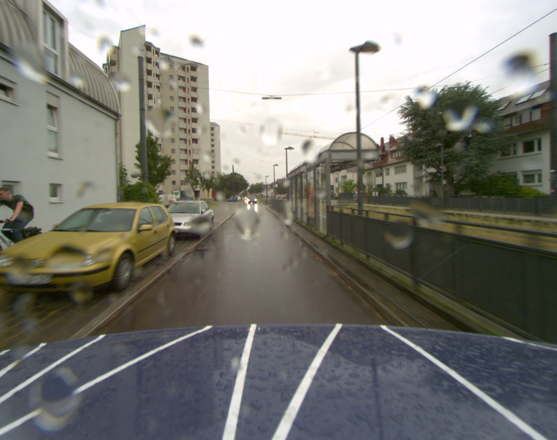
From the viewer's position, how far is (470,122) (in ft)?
77.5

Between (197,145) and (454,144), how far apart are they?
172 feet

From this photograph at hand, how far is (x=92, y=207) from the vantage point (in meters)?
10.1

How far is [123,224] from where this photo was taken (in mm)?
6168

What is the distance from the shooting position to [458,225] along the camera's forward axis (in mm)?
12732

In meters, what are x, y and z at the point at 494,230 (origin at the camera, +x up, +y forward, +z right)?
(-0.34, 11.16, 8.52)

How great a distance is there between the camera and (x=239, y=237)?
10.3 meters

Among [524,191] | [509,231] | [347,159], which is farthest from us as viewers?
[524,191]

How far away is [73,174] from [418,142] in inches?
1319

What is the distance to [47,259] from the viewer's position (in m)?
3.37

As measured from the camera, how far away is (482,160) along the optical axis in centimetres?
2429

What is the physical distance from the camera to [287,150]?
1699 cm

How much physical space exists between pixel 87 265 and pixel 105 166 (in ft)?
32.2

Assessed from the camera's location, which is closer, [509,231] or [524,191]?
[509,231]

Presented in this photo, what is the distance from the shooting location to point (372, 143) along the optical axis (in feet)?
24.5

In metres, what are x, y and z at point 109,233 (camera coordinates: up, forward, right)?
(-0.30, 5.22, -3.74)

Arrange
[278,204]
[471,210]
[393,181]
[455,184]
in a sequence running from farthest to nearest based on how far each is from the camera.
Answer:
[393,181]
[455,184]
[278,204]
[471,210]

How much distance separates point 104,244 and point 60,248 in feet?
1.97

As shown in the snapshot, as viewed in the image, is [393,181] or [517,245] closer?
[517,245]

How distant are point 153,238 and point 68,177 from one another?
21.3 ft

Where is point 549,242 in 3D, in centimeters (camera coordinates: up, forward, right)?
(-62, 857, 801)

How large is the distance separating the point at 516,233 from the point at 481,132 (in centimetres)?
1909

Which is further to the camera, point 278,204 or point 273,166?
point 273,166
